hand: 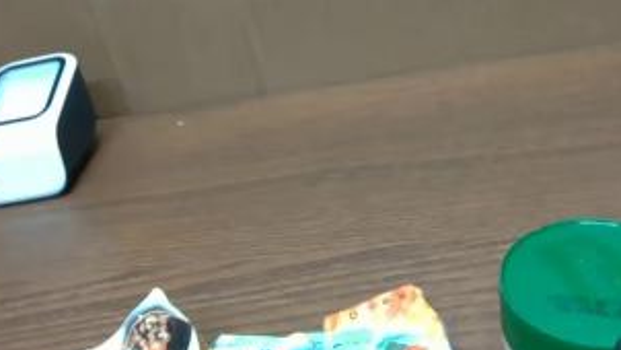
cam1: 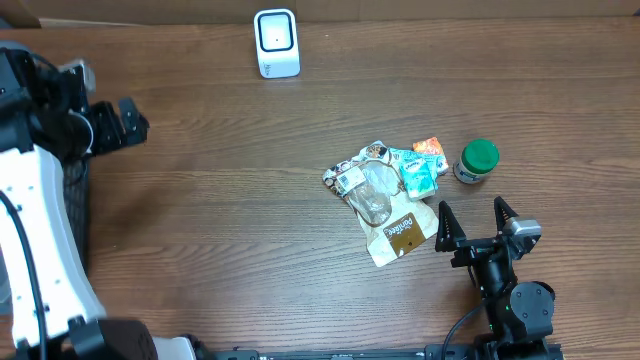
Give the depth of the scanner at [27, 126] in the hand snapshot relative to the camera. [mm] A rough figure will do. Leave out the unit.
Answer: 546
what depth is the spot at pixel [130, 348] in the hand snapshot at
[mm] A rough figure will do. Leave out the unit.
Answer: 333
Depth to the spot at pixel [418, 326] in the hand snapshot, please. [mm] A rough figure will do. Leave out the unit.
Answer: 310
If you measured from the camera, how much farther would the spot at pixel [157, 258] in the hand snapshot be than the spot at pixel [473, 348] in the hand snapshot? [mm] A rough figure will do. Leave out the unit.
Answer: 124
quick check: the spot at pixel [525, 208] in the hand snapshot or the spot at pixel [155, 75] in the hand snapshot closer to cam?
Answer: spot at pixel [525, 208] in the hand snapshot
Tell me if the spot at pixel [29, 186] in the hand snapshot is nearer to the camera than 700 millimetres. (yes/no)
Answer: yes
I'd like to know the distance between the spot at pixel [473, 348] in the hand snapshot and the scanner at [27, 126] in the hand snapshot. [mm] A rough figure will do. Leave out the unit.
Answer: 400
